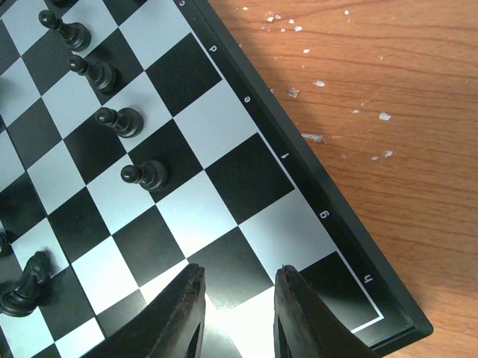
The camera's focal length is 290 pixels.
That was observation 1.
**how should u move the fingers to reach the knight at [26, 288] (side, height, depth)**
Left 4.6 in / down 2.0 in / forward 1.5 in

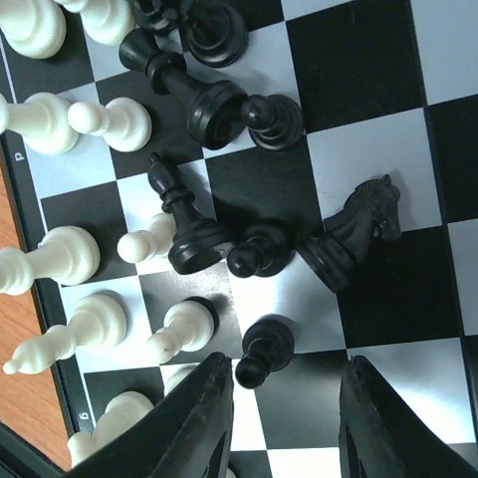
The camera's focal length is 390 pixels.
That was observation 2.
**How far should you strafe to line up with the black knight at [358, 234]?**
Right 0.7 in

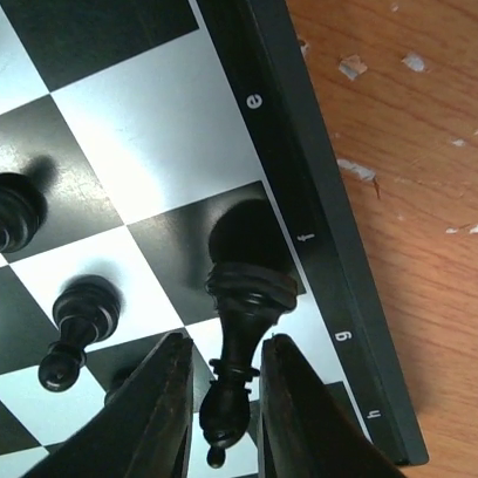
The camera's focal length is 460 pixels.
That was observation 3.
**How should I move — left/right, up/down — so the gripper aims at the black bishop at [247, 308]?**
Right 0.1 in / up 0.4 in

